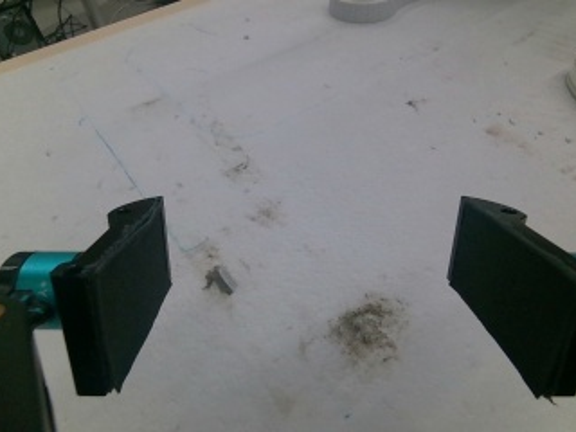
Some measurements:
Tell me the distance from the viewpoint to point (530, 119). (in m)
about 0.237 metres
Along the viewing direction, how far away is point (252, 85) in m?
about 0.277 metres
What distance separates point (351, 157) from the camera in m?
about 0.223 metres
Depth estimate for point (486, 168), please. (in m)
about 0.212 metres
